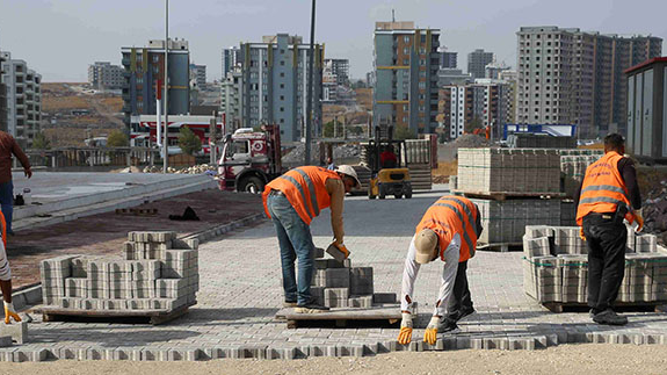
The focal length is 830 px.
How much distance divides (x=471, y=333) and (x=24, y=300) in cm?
505

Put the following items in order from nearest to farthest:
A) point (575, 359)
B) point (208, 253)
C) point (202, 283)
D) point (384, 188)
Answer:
point (575, 359) < point (202, 283) < point (208, 253) < point (384, 188)

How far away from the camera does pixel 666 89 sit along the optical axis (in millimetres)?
26089

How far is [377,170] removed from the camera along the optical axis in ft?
101

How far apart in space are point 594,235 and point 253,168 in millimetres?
22250

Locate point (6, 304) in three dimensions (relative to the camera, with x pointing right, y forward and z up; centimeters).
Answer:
(-306, 773, -110)

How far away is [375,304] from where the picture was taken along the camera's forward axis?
8.46m

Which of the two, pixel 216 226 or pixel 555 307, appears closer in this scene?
pixel 555 307

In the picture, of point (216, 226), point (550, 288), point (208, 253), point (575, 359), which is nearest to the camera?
point (575, 359)

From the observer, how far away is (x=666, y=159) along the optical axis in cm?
2663

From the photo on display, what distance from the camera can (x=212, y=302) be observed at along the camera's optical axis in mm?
9474

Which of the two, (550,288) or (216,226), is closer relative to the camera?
(550,288)

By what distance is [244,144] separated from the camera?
30497 mm

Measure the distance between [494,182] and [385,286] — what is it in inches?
183

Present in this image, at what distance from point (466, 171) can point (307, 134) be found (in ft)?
39.7

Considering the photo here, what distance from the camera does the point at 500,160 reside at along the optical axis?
567 inches

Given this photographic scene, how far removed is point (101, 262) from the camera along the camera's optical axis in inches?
327

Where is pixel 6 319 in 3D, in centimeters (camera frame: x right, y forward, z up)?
(-307, 776, -124)

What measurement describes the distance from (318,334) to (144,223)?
10448mm

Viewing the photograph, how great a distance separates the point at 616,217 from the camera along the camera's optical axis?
820 cm

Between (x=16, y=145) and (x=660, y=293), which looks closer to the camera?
(x=660, y=293)

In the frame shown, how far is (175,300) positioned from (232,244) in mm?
7316

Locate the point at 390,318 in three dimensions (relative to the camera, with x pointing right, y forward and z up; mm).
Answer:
(530, 7873, -1225)
